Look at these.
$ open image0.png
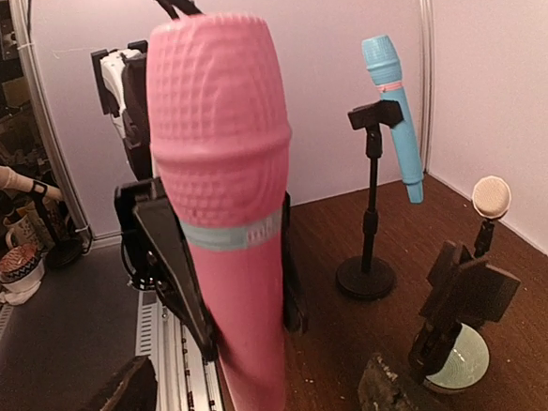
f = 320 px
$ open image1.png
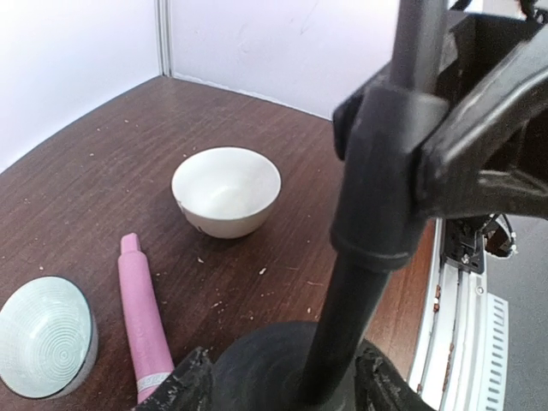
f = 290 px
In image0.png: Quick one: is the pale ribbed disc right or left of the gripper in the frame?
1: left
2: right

2

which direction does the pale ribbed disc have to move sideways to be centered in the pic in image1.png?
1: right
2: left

1

